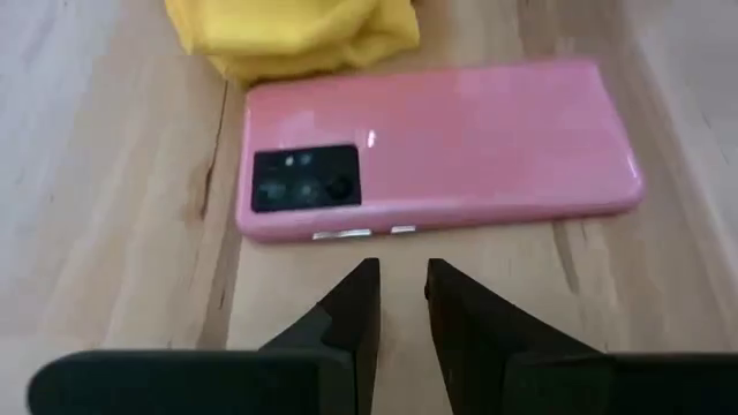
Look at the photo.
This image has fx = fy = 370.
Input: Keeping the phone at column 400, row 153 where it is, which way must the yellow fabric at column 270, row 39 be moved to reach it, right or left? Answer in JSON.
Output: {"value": "right"}
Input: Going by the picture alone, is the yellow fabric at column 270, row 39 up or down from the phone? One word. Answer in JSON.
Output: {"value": "up"}
